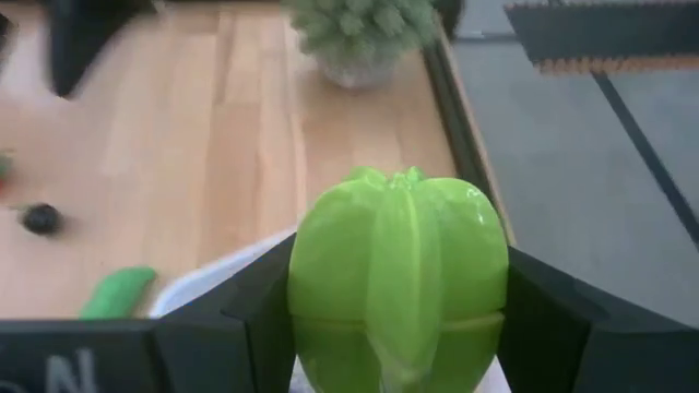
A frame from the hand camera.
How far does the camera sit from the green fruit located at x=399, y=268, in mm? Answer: 72mm
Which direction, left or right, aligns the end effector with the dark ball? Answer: Left
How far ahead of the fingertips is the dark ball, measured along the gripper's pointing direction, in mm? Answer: 160mm
